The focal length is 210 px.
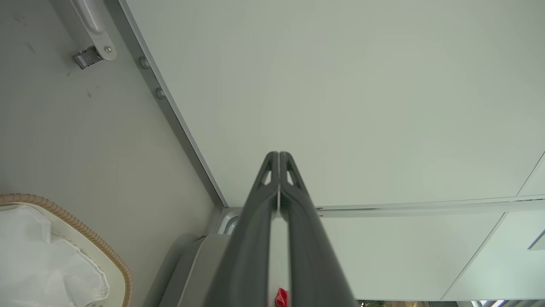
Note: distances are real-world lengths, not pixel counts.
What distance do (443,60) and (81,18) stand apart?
2.629ft

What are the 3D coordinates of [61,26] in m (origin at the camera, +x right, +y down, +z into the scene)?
(-0.456, -0.260, 0.413)

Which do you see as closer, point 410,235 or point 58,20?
point 58,20

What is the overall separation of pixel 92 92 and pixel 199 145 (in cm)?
33.7

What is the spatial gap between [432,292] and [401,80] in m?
1.270

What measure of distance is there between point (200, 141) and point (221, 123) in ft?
0.389

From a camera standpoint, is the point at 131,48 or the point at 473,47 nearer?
the point at 473,47

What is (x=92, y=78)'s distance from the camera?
0.478 metres

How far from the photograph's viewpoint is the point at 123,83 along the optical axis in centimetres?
56.0

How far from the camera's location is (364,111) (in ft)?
1.907

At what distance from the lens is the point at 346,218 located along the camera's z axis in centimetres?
87.0

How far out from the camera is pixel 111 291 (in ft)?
1.189

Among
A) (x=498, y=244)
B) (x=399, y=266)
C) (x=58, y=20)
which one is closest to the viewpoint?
(x=58, y=20)

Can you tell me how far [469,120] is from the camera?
0.547 m

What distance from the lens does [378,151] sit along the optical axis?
0.654 m

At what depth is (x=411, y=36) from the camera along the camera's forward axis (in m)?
0.457

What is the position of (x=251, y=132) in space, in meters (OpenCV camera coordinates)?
(-0.070, -0.047, 0.678)

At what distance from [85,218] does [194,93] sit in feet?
1.341

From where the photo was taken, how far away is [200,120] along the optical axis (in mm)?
677

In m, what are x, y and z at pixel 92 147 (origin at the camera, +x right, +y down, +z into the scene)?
(-0.419, 0.000, 0.466)

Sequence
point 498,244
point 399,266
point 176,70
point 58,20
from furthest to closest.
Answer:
point 399,266 → point 498,244 → point 176,70 → point 58,20

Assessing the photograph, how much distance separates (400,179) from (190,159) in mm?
782

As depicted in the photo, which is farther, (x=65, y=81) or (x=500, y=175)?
(x=500, y=175)
